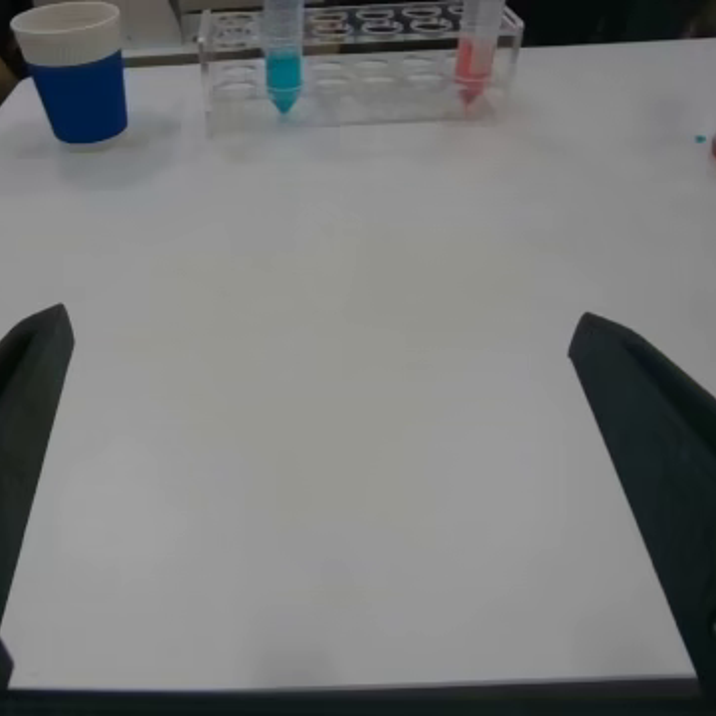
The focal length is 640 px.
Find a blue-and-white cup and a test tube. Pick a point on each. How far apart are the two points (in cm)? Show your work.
Blue-and-white cup: at (58, 52), depth ~ 44.3 cm
Test tube: at (283, 90), depth ~ 49.5 cm
Offset across the image ~ 15.7 cm
Depth offset = 49.5 - 44.3 = 5.2 cm
Distance = sqrt(offset across the image**2 + depth offset**2) = sqrt(15.7**2 + 5.2**2) = 16.5 cm
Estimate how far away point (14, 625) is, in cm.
22.7
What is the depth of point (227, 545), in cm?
24.6
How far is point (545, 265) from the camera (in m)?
0.367
